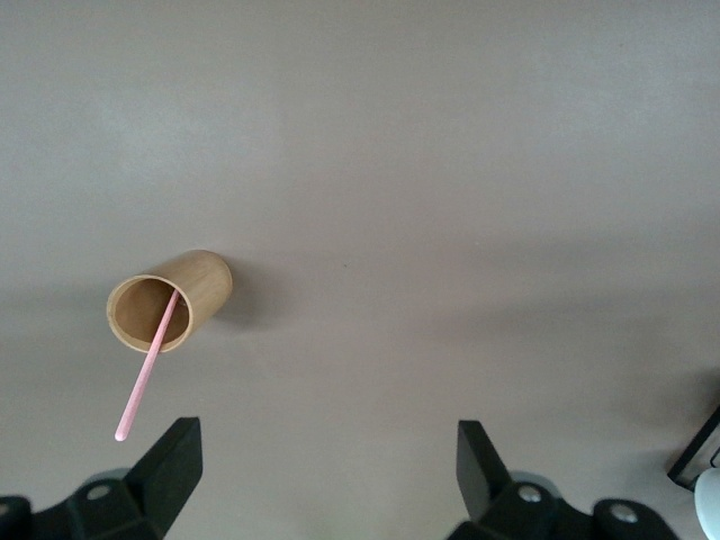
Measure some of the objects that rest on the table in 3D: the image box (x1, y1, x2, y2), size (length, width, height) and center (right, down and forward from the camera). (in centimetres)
wooden cup: [107, 251, 233, 352], [9.1, 7.9, 12.0], [-19.6, 2.9, 47.4] cm

